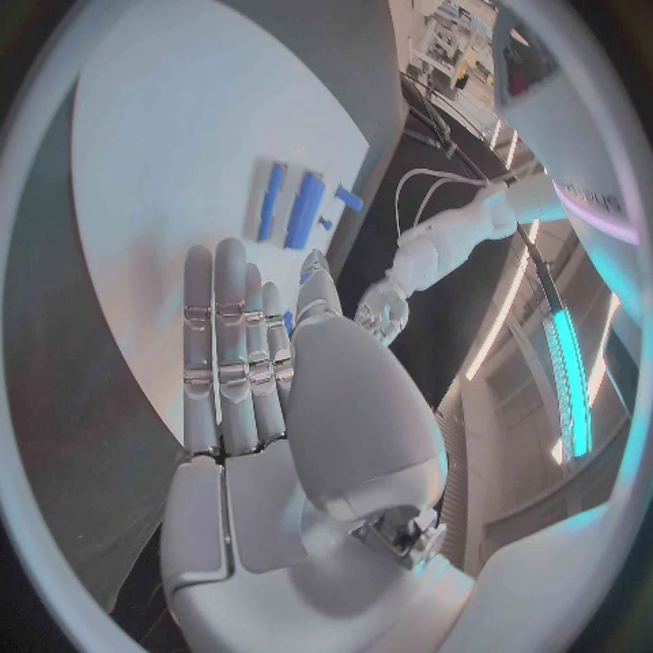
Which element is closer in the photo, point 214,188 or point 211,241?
point 214,188

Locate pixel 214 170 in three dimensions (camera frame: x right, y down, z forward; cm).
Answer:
(-6.2, -7.3, 8.3)

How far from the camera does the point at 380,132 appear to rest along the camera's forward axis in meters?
0.299

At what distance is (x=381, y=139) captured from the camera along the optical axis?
0.333 m

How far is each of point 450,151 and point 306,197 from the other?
2.436 feet

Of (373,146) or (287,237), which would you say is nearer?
(287,237)

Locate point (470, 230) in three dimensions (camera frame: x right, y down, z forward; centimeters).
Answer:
(38.0, -19.3, 34.9)

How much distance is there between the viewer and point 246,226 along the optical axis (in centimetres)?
13.6

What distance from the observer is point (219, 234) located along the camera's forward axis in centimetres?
11.4

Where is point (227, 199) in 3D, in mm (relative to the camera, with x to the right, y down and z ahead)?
(-63, -69, 104)

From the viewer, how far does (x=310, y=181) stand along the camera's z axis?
0.485 feet

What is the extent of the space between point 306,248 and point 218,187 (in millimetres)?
191

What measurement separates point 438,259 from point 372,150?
0.811ft

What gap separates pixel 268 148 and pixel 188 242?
3.11 inches

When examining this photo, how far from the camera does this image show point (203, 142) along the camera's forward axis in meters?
0.066

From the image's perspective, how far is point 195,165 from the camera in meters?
0.070

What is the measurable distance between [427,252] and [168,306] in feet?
1.457

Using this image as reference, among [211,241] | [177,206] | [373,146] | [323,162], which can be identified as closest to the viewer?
[177,206]

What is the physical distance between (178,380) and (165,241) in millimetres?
112

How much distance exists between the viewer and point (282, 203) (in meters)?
0.144

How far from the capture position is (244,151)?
0.093m

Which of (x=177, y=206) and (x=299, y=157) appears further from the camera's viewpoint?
(x=299, y=157)

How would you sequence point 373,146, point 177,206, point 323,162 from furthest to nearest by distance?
point 373,146, point 323,162, point 177,206
